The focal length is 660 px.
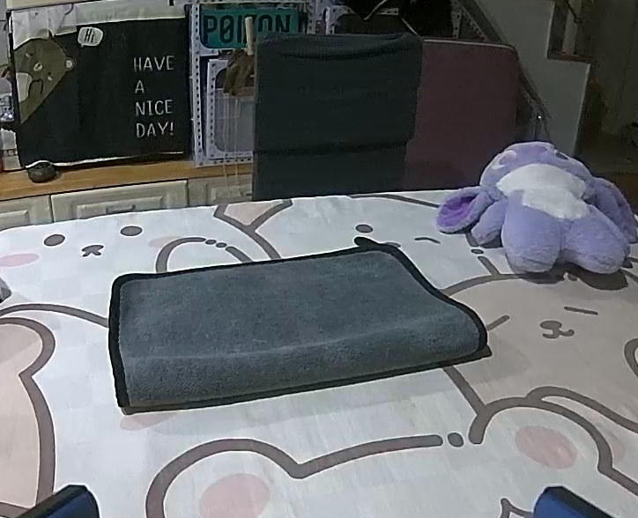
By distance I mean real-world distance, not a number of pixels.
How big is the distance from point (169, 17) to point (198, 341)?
1849 millimetres

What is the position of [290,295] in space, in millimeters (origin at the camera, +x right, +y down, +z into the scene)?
(-26, 34, 607)

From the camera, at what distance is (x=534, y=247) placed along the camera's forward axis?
66.1 cm

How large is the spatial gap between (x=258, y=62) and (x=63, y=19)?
3.577ft

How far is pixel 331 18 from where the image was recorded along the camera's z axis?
214.3 centimetres

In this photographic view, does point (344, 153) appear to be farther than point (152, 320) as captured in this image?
Yes

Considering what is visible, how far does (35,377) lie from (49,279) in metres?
0.158

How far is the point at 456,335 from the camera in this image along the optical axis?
53.6 centimetres

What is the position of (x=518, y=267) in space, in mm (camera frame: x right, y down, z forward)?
(209, 6, 669)

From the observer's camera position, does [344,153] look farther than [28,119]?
No

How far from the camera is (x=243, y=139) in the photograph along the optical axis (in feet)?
7.621

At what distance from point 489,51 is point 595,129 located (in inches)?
51.22

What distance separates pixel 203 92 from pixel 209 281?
1.710m

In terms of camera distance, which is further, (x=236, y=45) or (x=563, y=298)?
(x=236, y=45)

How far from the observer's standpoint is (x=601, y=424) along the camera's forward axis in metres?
0.481

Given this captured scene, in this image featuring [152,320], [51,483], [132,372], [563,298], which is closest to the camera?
[51,483]

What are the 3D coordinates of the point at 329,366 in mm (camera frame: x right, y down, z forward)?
(8, 82, 503)

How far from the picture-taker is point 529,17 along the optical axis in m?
2.360

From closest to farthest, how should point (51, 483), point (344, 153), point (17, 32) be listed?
point (51, 483) → point (344, 153) → point (17, 32)

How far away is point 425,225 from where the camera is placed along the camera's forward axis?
77.8cm

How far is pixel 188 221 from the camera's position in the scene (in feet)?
2.472

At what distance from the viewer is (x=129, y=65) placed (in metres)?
2.141

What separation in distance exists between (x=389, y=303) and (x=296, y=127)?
891 millimetres
